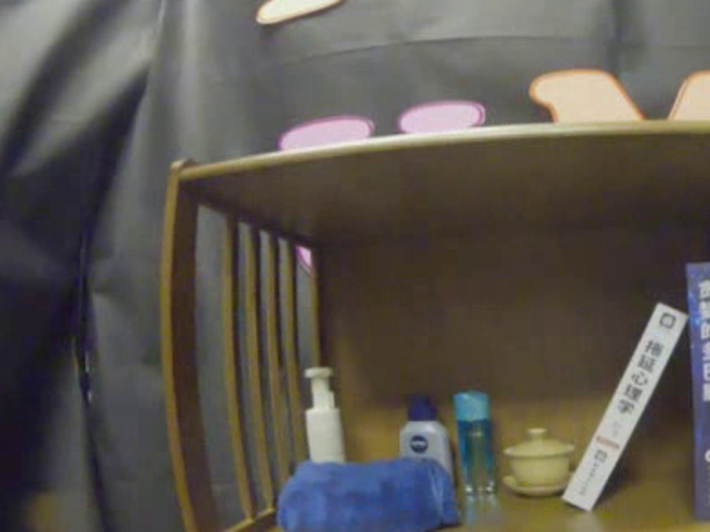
Find the depth of the leaning book at (625, 407).
(1) 51.4 cm
(2) 98.1 cm
1
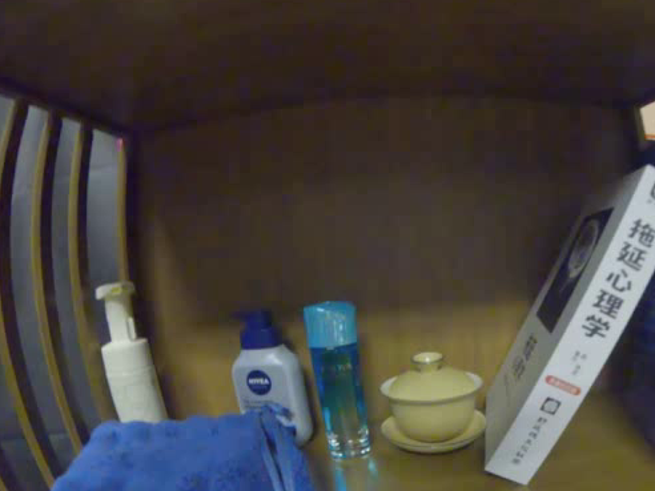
Find the depth of the spot at (312, 143).
(1) 76.7 cm
(2) 42.5 cm
(3) 138.6 cm
2
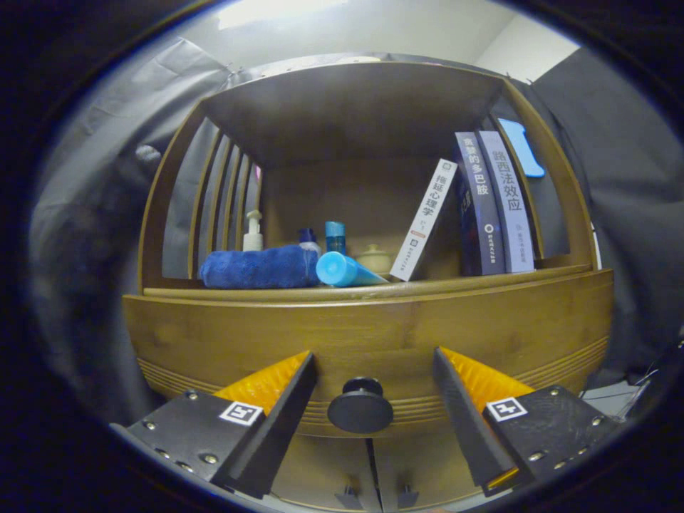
Find the depth of the countertop at (470, 287).
(1) 24.9 cm
(2) 16.3 cm
(3) 7.0 cm
(4) 10.7 cm
2
